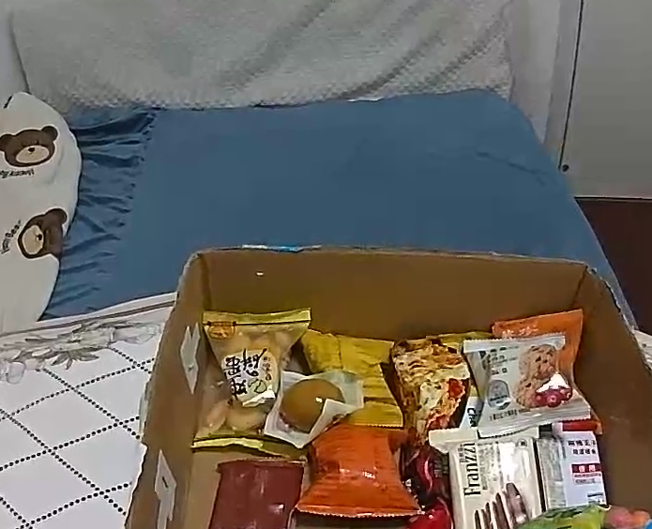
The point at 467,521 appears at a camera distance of 33 cm.
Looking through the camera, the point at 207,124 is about 157 cm away.
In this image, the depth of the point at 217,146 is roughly 148 cm.
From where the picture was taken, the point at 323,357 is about 44 cm away.
